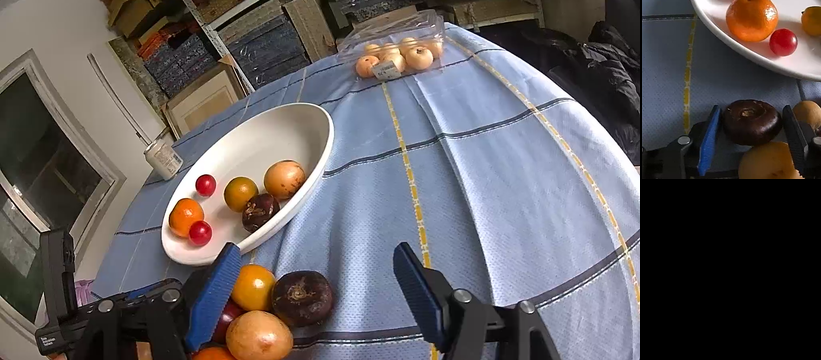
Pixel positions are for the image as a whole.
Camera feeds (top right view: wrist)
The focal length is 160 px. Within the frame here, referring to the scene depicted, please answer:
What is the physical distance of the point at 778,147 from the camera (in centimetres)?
9.7

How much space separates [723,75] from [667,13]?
0.106m

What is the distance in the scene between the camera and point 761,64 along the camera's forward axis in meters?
0.120

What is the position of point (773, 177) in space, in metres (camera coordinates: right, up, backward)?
(0.023, -0.053, -0.085)

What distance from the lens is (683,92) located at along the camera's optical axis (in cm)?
13.6

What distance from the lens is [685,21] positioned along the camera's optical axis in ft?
0.555

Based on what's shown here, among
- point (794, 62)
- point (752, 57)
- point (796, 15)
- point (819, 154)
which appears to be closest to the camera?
point (819, 154)

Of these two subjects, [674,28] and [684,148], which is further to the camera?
[674,28]

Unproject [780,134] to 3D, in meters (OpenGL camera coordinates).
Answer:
(0.041, -0.039, -0.132)

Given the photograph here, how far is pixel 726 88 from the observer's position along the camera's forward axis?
143mm

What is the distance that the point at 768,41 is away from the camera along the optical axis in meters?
0.156

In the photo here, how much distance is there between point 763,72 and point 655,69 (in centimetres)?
10.3

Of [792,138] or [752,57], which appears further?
[752,57]

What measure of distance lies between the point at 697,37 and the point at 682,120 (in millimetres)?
86

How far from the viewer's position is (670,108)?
0.129 metres

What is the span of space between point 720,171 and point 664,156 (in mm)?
57

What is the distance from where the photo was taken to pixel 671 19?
16.8cm
